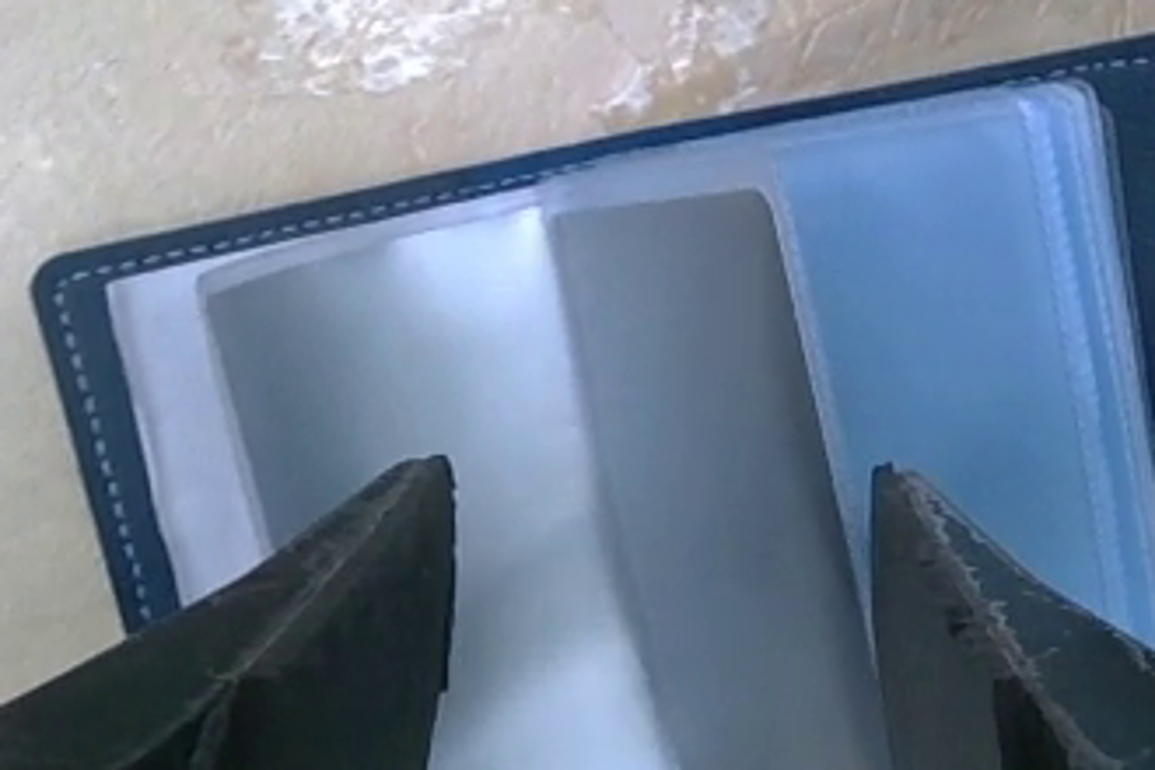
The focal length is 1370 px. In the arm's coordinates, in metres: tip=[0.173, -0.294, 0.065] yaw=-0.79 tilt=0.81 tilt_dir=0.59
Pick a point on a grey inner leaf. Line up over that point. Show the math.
Grey inner leaf: pixel (677, 435)
Going straight down, the gripper lands at: (615, 439)
Error right in the picture ≈ 0.007 m
Error up in the picture ≈ 0.001 m
Picture right, in the arm's axes = (cos(yaw), sin(yaw)) = (cos(-0.79), sin(-0.79)) = (0.704, -0.710)
Picture up, in the arm's axes = (-sin(yaw), cos(yaw)) = (0.710, 0.704)
Move = error right × picture right + error up × picture up = 0.007 × (0.704, -0.710) + 0.001 × (0.710, 0.704) = (0.006, -0.004) m
Target = tip + move = (0.173, -0.294) + (0.006, -0.004) = (0.179, -0.298) m
Distance to move = √(0.006² + (-0.004)²) = 0.007 m
Lined up to begin with (within 0.02 m)? 0.007 < 0.02, so yes
